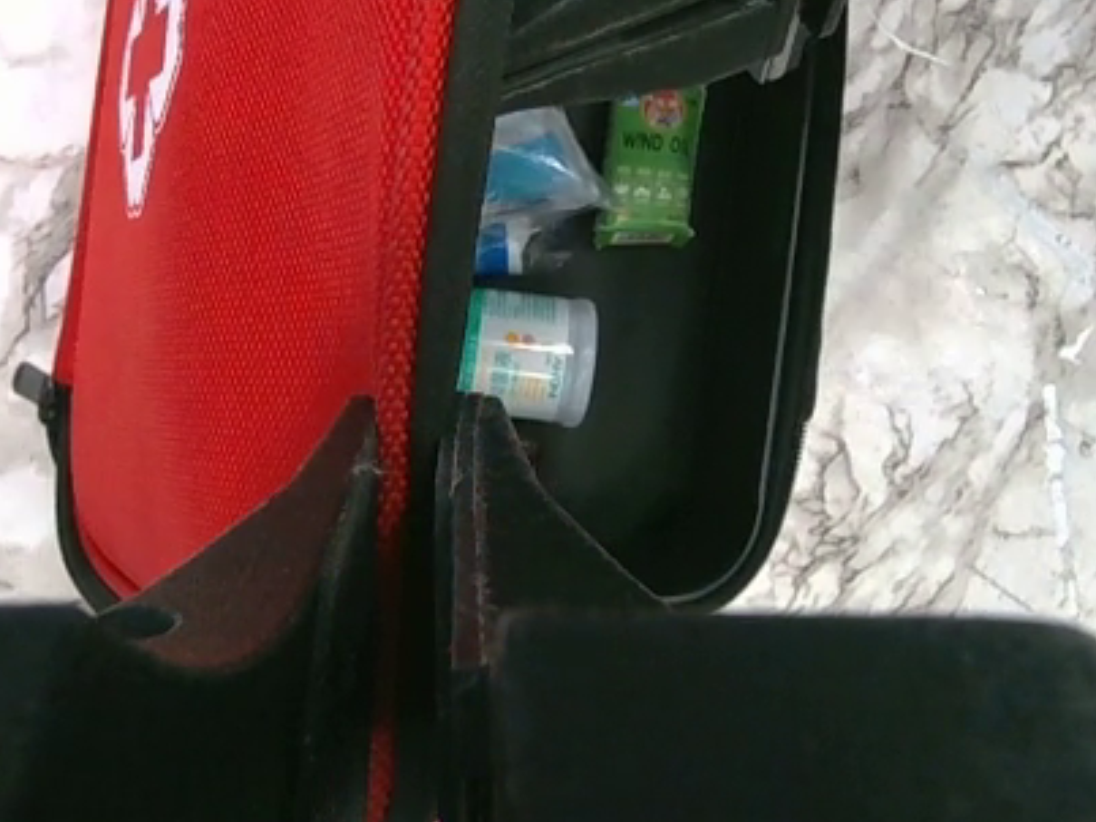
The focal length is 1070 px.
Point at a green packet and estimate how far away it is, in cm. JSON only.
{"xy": [656, 126], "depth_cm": 38.1}
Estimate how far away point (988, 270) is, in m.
0.421
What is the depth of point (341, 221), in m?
0.141
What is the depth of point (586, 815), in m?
0.031
